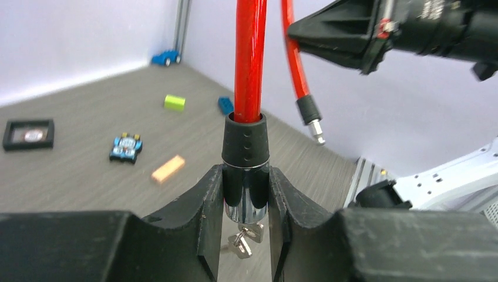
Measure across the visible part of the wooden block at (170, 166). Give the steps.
Real span ~ 7.5 cm
Endpoints: (154, 180), (182, 158)
Span in the image = sqrt((182 - 154)**2 + (180 - 158)**2) = 36 px
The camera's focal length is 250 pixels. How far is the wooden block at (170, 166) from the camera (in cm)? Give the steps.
Depth = focal length * real span / span in the image = 250 * 7.5 / 36 = 52.1 cm
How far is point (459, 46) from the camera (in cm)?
23.6
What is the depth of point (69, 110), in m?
0.57
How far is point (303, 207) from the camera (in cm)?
8.7
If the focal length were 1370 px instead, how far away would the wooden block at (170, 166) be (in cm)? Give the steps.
Depth = focal length * real span / span in the image = 1370 * 7.5 / 36 = 285.4 cm
